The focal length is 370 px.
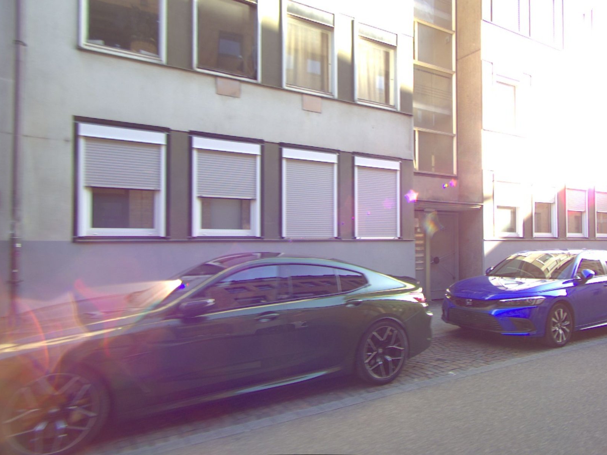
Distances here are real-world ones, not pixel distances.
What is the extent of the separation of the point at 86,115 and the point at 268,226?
127 inches

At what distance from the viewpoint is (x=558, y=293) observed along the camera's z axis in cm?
541

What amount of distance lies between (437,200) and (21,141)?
25.7 ft

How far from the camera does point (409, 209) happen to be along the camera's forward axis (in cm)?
824

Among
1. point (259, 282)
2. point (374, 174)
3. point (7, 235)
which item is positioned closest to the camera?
point (259, 282)

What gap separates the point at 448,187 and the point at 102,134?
26.4 ft

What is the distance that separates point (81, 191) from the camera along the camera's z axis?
553cm

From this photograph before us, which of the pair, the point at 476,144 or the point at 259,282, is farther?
the point at 476,144

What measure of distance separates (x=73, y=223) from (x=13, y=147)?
1166 millimetres

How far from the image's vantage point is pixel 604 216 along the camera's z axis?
12210 mm

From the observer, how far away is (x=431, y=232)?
9.69m

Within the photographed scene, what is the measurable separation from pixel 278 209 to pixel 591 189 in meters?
10.8

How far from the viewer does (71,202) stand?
544 cm

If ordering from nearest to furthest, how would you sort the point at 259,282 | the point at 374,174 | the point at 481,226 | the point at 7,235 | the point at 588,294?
the point at 259,282 → the point at 7,235 → the point at 588,294 → the point at 374,174 → the point at 481,226

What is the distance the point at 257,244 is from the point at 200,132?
6.71 ft

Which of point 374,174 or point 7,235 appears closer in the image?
point 7,235

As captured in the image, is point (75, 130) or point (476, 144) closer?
point (75, 130)

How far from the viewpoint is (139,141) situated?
5.85 metres

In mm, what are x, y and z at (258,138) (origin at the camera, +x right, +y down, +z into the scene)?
(-799, -1524, 6700)

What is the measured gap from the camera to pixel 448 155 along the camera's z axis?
10.2 m

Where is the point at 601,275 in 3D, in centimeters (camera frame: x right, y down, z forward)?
(509, 79, 623)

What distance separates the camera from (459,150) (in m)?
9.95

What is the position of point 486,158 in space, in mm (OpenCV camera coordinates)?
(4716, -1706, 9481)
